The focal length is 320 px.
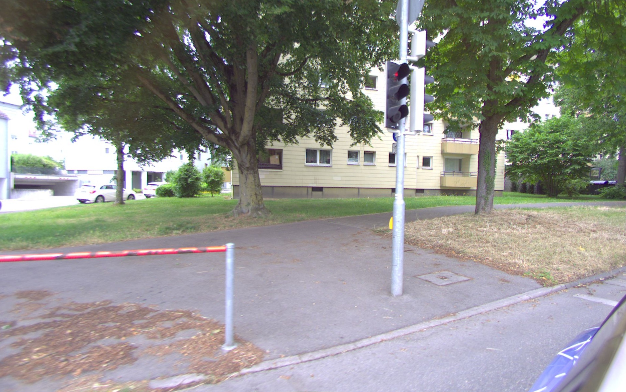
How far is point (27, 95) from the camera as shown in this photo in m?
11.8

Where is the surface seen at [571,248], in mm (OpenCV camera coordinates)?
(5257, 1087, 6469)

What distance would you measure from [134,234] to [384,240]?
259 inches

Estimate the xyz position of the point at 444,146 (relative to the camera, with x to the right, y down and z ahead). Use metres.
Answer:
(11.15, -3.65, 26.64)

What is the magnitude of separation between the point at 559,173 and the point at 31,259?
101 feet

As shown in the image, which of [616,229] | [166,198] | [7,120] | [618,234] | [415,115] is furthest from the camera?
[7,120]

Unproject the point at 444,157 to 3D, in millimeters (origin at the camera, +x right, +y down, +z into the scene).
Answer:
(11101, -2700, 26442)

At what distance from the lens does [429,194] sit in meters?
24.9

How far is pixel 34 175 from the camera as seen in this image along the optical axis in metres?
33.6

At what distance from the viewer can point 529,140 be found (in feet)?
84.6

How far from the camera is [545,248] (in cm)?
644

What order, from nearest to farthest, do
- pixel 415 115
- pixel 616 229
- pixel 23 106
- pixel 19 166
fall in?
1. pixel 415 115
2. pixel 616 229
3. pixel 23 106
4. pixel 19 166

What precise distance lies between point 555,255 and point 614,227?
444cm

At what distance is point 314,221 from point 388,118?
23.1 ft

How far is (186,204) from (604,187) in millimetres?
32491

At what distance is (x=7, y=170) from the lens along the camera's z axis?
31078 millimetres

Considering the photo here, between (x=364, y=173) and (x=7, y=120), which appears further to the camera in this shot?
(x=7, y=120)

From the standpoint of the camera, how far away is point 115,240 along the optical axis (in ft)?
26.2

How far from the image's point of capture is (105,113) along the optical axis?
13.4 meters

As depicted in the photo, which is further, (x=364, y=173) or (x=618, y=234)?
(x=364, y=173)

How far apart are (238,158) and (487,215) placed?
8829 millimetres

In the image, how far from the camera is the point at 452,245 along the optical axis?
7.15m
